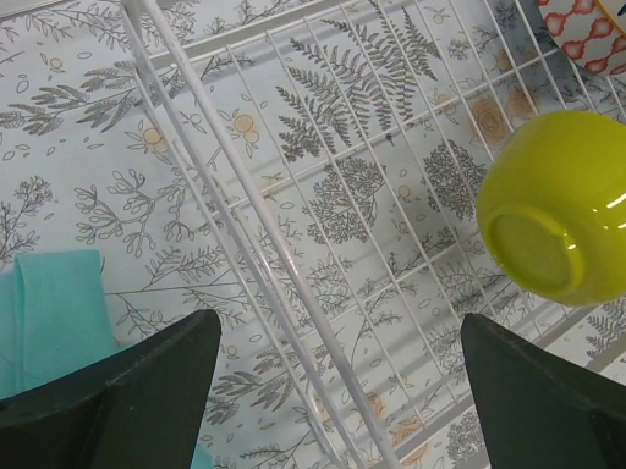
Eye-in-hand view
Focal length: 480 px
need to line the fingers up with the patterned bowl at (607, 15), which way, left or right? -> Right
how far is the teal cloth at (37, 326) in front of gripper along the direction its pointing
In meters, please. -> 0.047 metres
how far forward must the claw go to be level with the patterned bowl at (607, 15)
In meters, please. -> 0.250 metres
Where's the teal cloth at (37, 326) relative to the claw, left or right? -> Left
